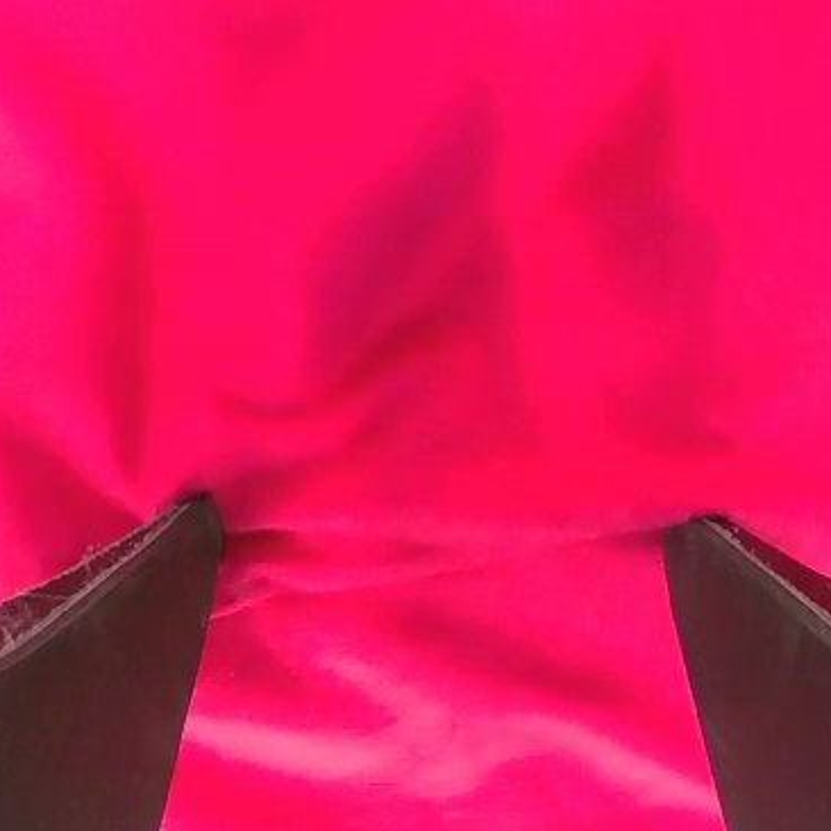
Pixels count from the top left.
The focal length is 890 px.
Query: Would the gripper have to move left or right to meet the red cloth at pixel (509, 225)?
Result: right
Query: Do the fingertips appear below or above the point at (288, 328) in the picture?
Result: below
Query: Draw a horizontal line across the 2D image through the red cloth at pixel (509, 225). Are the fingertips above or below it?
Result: below
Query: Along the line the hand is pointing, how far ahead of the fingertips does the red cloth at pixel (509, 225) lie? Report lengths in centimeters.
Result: 2.4 centimeters
